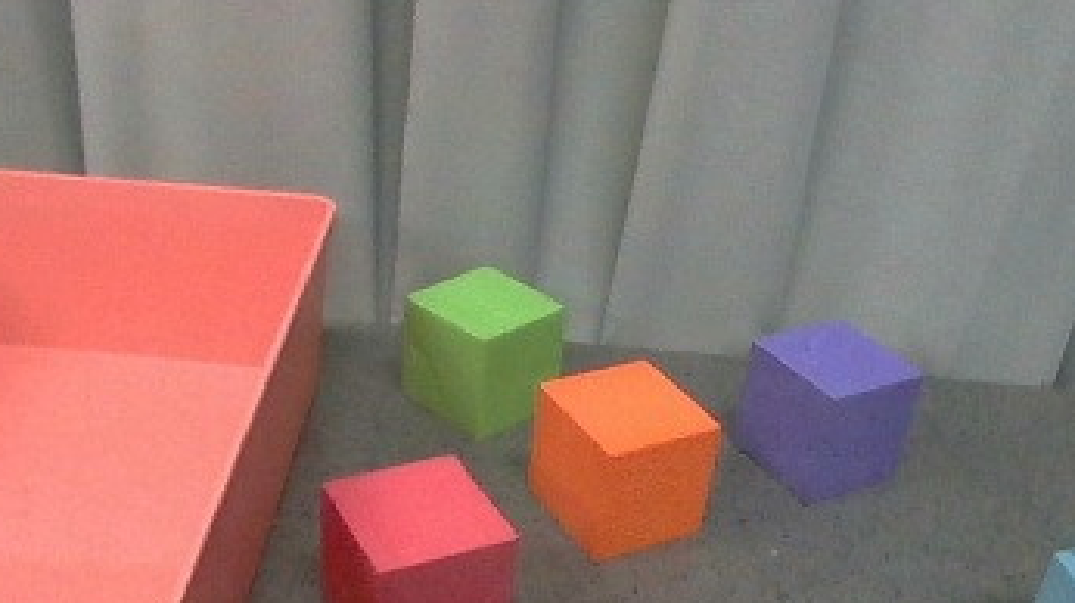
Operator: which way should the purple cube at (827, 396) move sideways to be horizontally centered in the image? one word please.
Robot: left
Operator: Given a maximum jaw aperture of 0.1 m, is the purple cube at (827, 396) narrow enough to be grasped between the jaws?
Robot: yes
